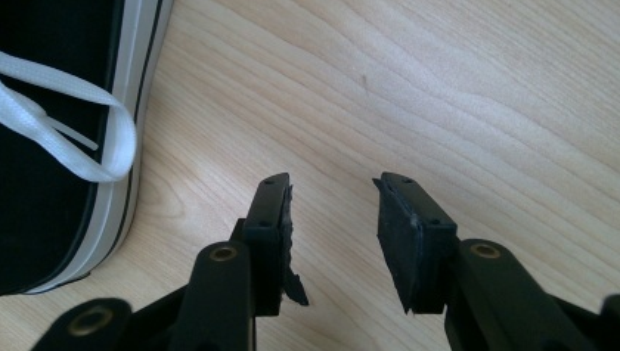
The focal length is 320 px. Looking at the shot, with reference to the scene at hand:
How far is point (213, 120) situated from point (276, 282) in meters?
0.10

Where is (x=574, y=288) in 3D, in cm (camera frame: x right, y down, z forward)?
(11.9, 5.1, 14.4)

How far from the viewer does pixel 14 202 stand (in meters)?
0.11

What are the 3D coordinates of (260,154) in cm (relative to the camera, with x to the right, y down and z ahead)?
(-2.4, -1.0, 15.6)

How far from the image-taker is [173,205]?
0.522ft

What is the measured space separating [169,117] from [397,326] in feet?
0.49

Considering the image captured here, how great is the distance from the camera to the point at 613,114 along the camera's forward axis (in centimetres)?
14.2

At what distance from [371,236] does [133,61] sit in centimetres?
13.2

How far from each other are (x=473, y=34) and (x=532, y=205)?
8.3 centimetres

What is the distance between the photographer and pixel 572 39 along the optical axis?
14.4 cm

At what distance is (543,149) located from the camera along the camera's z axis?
0.14 meters

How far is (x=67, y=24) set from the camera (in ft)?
0.39

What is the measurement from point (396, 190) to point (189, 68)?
0.12m

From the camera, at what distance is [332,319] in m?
0.15

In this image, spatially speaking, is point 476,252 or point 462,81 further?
point 462,81

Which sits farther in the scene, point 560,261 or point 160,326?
point 560,261

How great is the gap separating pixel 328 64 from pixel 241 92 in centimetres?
4.4

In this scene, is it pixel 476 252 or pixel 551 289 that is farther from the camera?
pixel 551 289

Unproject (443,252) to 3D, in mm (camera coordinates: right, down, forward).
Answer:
(30, 17, 72)

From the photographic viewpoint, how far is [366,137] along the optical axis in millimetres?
152

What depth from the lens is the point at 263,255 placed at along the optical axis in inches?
2.94
